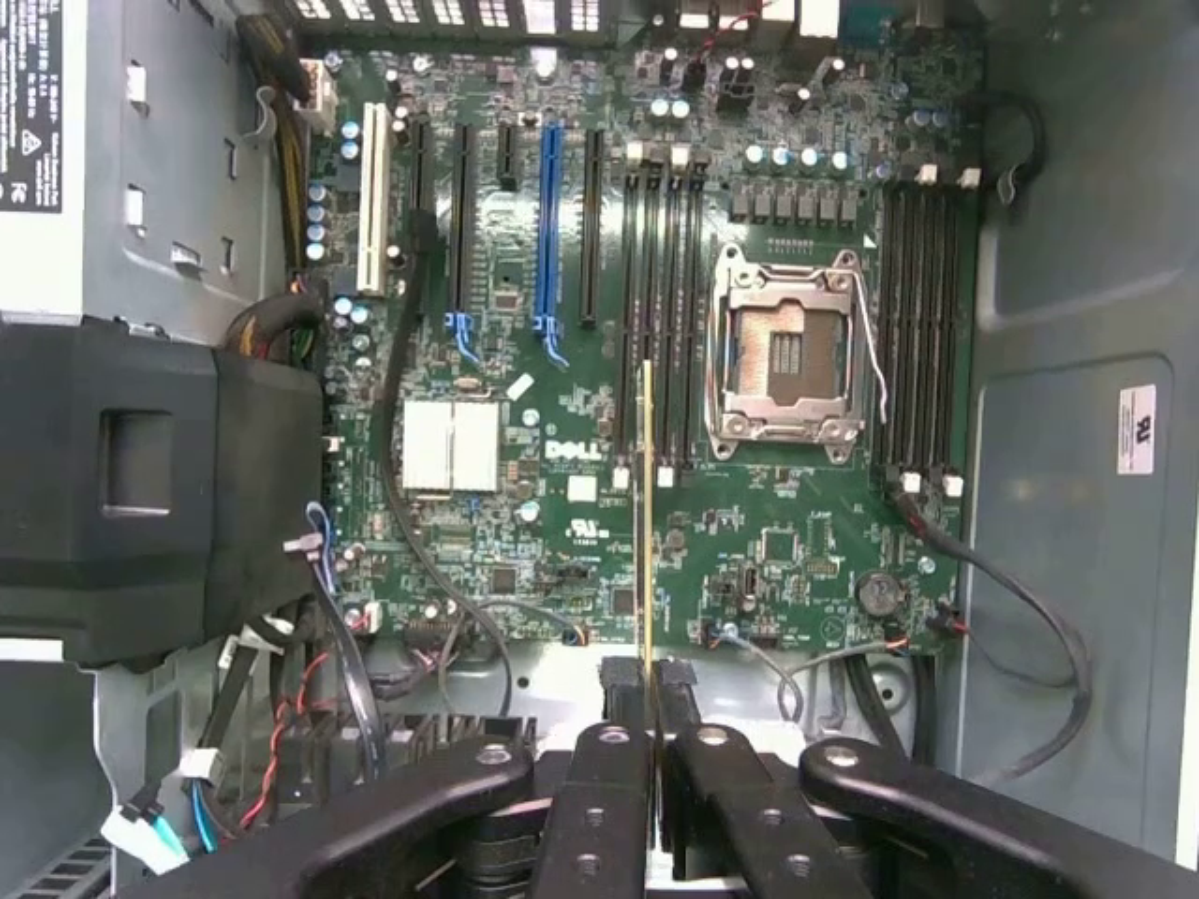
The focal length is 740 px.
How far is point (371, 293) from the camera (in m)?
0.344
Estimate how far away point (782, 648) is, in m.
0.360
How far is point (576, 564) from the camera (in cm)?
35.6
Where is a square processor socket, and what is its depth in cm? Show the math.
Pixel: (784, 360)
Opposite edges: (783, 441), (787, 267)
Size in pixels = sqrt((787 - 783)**2 + (441 - 267)**2) = 174 px
Physical size ~ 8.3 cm
Distance from the camera = focal length * physical size / size in pixels = 740 * 8.3 / 174 = 35.3 cm
